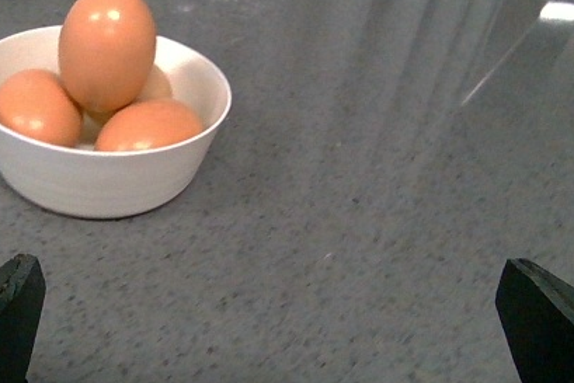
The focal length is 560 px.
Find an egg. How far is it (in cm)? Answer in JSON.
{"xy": [32, 104], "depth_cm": 24.4}
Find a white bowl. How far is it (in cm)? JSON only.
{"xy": [84, 183], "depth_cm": 22.3}
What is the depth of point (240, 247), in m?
0.248
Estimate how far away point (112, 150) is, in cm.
23.2
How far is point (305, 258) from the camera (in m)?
0.249
